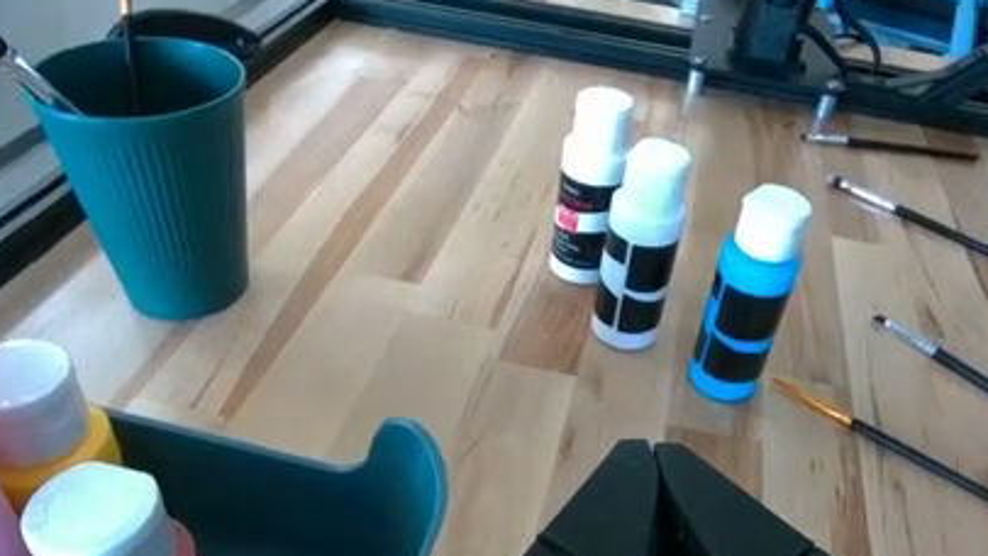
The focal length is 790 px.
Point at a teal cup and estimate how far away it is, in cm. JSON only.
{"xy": [152, 157], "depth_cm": 30.4}
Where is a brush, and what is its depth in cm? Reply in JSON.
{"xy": [791, 388], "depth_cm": 38.0}
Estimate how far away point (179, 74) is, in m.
0.352
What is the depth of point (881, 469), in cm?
35.0
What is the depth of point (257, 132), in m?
0.509
